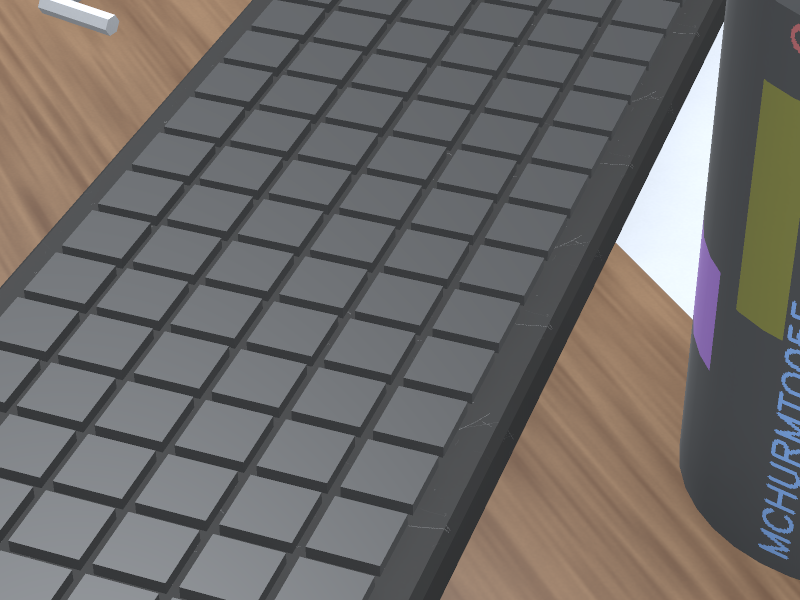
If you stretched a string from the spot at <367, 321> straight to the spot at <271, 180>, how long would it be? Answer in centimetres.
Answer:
6.4
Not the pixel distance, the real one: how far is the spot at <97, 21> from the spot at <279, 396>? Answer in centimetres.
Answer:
20.0
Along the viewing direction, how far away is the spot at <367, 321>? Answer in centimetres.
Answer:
47.2
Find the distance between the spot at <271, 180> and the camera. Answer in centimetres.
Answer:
52.0
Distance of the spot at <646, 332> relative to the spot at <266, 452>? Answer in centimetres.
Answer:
10.9
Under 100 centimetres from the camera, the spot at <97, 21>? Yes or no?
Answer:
yes
